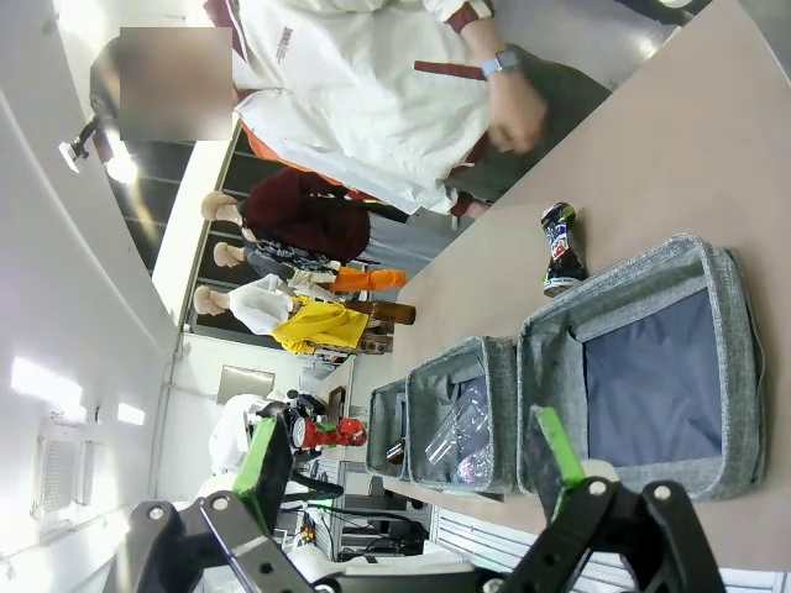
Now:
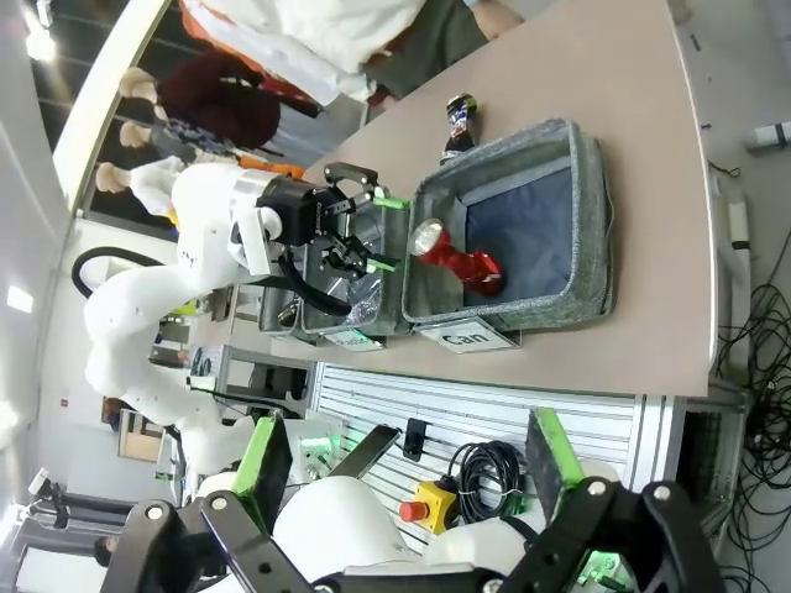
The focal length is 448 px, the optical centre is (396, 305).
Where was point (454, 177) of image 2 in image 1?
[563, 313]
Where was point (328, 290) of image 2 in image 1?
[436, 433]
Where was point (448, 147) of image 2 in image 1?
[550, 272]
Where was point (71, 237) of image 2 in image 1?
[179, 352]
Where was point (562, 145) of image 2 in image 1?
[692, 268]
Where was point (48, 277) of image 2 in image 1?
[159, 391]
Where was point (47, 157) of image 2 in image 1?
[145, 278]
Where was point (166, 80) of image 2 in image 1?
[249, 200]
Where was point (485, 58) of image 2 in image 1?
[573, 151]
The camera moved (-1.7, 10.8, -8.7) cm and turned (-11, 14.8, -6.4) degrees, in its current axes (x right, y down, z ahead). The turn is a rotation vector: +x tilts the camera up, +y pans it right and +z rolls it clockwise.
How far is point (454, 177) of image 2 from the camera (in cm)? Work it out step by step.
In image 1: (563, 313)
Lens distortion: too large to triangulate
Depth ≈ 62.8 cm
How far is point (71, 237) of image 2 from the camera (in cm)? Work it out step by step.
In image 1: (179, 352)
Lens distortion: too large to triangulate
Depth ≈ 456.9 cm
